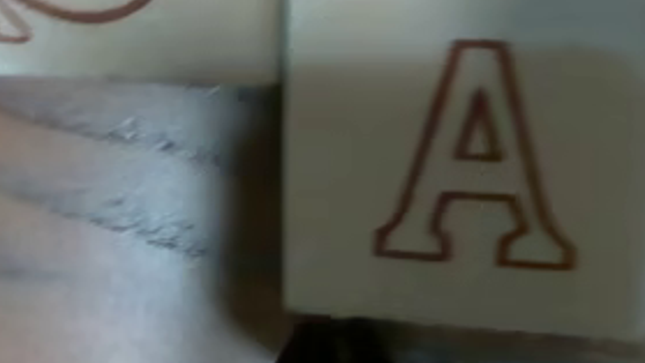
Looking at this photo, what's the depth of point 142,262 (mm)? 98 mm
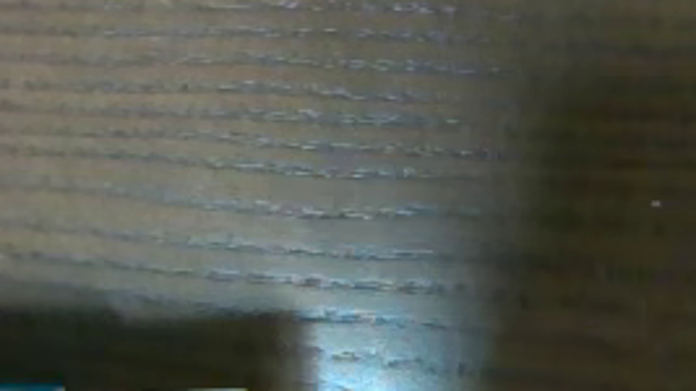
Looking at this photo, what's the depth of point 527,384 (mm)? 115 mm
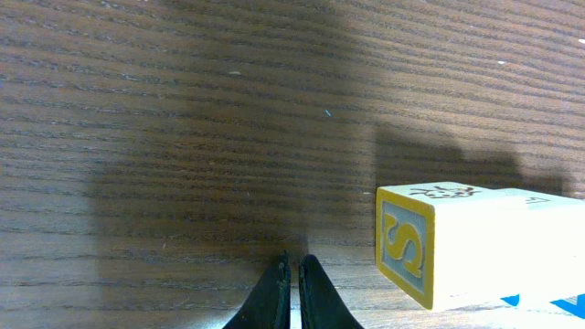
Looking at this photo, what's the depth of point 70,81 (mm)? 77 mm
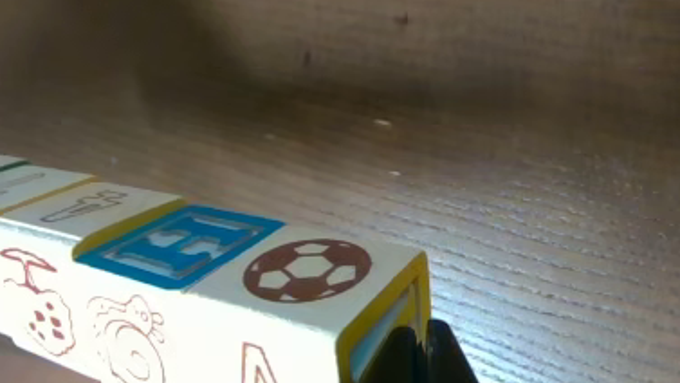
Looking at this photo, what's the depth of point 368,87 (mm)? 202 mm
